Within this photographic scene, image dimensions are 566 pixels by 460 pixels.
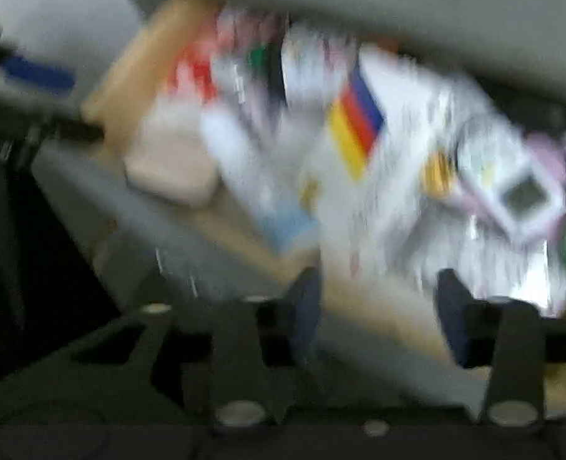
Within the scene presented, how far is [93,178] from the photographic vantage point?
0.35 m

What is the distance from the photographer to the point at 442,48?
235mm

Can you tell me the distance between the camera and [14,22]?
42.7cm

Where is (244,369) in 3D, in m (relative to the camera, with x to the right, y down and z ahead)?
(-0.007, 0.022, 0.071)

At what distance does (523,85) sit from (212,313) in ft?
0.71

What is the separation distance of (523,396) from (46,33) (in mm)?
587

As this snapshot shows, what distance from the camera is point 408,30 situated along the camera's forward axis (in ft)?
0.80

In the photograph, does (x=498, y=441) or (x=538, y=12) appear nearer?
(x=498, y=441)

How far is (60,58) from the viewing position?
51.0 centimetres

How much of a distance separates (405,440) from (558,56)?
239mm

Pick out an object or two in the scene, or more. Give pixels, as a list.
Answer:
- striped box [361,123]

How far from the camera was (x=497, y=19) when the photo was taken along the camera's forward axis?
227 mm

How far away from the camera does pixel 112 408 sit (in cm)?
6.0

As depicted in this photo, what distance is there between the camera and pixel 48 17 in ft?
1.52

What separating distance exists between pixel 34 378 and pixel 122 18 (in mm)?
600

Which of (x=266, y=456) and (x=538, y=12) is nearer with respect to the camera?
(x=266, y=456)

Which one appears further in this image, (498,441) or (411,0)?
(411,0)

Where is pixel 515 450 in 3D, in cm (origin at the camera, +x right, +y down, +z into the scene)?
(2.7, 2.9, 4.8)
